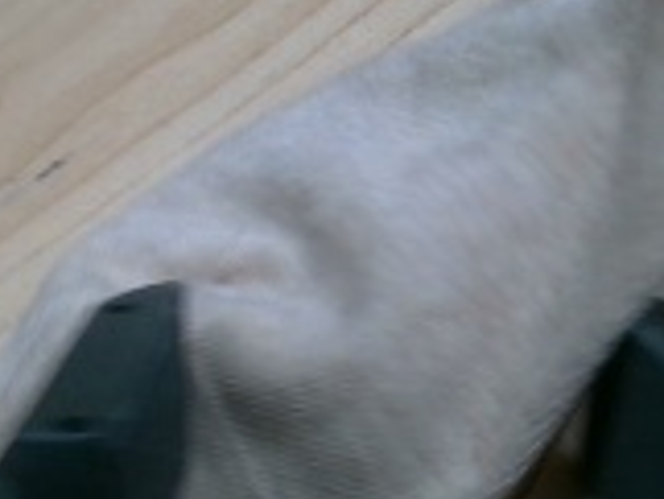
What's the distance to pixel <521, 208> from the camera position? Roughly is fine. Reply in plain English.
Measured from the camera, pixel <521, 208> is 0.09 m away.
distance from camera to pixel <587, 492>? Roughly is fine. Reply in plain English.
In camera coordinates, pixel <587, 492> has a depth of 0.10 m.
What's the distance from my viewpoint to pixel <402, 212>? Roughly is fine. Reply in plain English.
Pixel <402, 212> sits 0.09 m from the camera.
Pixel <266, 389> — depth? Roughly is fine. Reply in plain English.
Along the camera's viewing axis, pixel <266, 389> is 0.09 m out.
